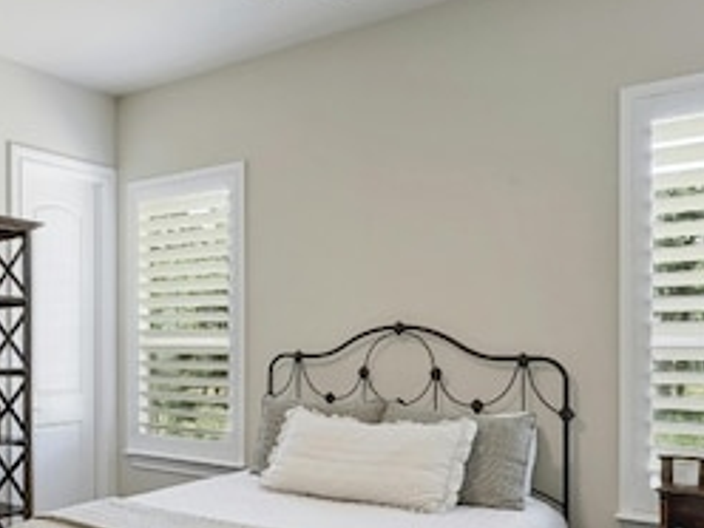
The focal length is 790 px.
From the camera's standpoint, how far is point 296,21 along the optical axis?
4145 millimetres

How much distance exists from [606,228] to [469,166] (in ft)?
2.14

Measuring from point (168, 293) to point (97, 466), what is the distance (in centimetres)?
120

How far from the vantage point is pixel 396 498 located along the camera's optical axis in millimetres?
3113

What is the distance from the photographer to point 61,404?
4.46 meters

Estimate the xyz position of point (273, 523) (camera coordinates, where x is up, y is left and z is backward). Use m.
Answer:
(-0.92, 0.28, -2.73)

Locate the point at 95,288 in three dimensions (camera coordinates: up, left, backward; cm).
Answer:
(-14, 162, -479)

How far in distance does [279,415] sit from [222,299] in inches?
35.7

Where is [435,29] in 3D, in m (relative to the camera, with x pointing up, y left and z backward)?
(1.08, -0.33, -4.10)

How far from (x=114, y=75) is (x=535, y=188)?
2.47 metres

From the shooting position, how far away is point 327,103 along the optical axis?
14.3ft

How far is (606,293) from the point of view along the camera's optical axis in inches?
143

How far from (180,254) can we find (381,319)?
1.38 m

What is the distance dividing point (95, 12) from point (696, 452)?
10.6 ft

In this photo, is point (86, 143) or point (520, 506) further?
point (86, 143)

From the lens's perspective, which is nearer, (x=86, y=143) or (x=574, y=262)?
(x=574, y=262)

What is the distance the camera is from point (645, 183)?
3617mm

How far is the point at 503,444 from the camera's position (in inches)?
132

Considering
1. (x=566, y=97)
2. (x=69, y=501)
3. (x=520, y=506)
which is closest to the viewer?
(x=520, y=506)

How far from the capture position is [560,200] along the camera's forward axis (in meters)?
3.75

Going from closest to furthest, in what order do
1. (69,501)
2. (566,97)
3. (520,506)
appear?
(520,506), (566,97), (69,501)

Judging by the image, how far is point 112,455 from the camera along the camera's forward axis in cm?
476
